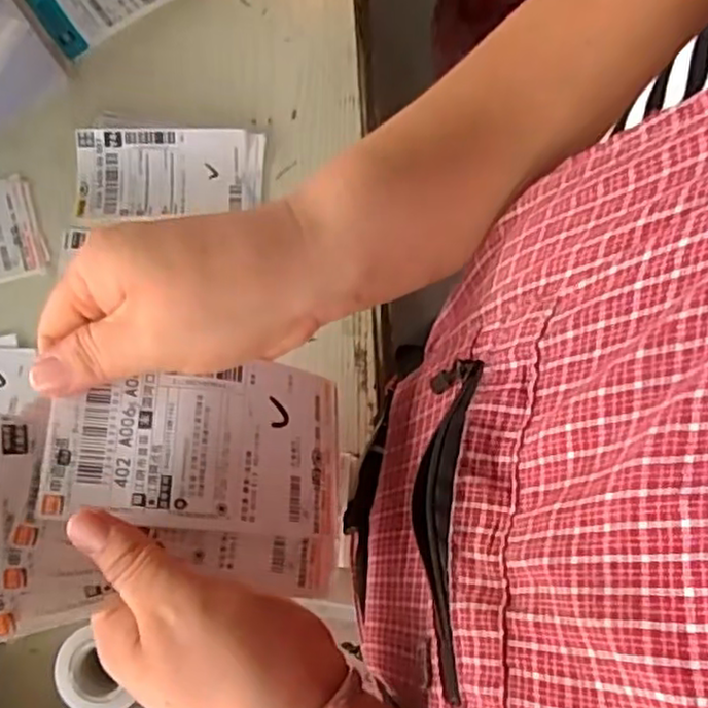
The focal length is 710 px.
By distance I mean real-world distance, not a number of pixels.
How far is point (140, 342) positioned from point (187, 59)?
1.369ft

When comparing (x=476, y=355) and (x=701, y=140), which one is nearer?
(x=701, y=140)

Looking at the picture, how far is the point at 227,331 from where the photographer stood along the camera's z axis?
0.263 metres

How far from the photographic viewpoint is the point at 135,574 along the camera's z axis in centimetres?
24.9

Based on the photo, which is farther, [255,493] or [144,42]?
[144,42]

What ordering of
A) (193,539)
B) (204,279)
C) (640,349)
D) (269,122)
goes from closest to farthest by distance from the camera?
(640,349) < (204,279) < (193,539) < (269,122)

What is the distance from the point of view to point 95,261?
10.57 inches

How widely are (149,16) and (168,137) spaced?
11.0 centimetres

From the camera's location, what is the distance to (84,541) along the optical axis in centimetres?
26.0

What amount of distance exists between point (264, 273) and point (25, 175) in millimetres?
394

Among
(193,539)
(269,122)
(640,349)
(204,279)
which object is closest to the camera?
(640,349)

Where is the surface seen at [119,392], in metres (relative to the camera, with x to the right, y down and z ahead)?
(-0.100, 0.018, 0.290)

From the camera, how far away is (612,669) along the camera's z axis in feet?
0.604

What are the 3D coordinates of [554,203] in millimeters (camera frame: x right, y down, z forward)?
(68, -50, 268)

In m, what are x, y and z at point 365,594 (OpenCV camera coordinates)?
(0.005, 0.122, 0.340)

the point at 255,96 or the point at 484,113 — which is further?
the point at 255,96

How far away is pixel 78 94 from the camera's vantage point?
1.919 ft

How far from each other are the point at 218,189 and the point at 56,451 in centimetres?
33.9

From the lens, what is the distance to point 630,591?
7.30 inches

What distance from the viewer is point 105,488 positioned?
0.277 metres

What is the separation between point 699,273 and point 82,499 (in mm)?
229

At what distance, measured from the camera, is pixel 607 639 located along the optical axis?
185 millimetres

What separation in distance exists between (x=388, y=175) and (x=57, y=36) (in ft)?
1.514
